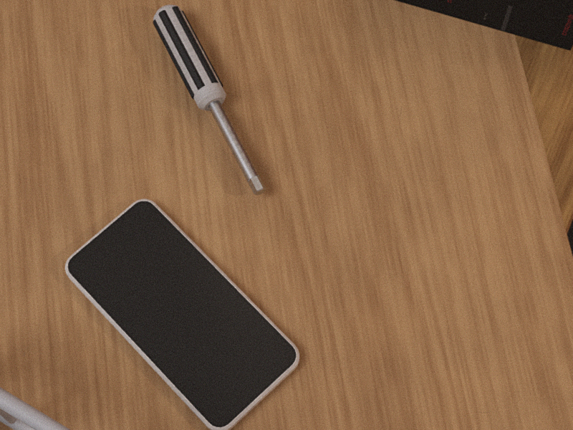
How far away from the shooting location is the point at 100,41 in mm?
798

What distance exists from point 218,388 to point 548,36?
1.063 feet

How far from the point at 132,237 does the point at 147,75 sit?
0.120 meters

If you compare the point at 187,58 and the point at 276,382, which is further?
the point at 187,58

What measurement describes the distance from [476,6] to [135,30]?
233mm

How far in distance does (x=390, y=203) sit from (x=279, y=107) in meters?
0.100

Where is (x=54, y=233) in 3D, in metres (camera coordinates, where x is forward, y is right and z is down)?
(0.746, -0.148, 0.012)

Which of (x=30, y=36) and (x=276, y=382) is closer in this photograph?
(x=276, y=382)

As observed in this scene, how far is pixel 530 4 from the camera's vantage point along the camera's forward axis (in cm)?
76.0

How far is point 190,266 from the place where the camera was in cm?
72.8

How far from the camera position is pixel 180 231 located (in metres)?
0.737

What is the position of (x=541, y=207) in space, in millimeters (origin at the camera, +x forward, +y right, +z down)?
(751, 164, -5)

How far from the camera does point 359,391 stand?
706mm

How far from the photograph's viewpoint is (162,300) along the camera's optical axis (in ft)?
2.362

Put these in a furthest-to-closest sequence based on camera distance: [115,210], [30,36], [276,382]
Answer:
[30,36]
[115,210]
[276,382]

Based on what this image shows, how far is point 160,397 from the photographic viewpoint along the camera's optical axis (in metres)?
0.706

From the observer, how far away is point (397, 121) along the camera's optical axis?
77.4cm
